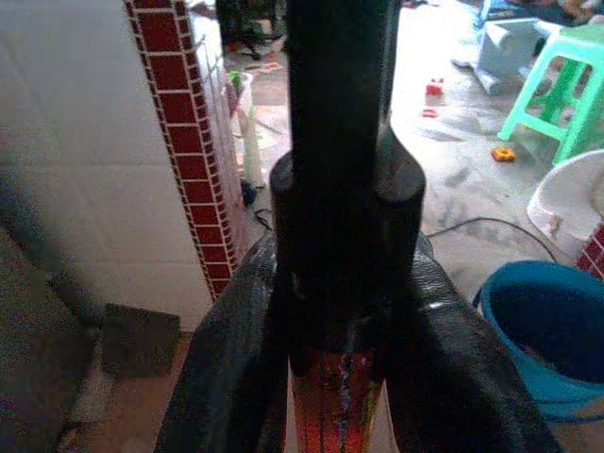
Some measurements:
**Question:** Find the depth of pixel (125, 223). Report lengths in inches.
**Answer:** 25 inches

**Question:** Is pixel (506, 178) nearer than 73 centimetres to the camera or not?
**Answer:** no

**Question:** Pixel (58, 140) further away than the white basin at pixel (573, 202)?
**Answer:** no

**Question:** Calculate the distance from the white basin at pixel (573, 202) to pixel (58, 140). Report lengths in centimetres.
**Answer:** 118 centimetres

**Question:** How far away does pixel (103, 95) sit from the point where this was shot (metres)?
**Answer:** 0.48 metres

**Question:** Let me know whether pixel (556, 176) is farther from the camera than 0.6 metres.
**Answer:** yes

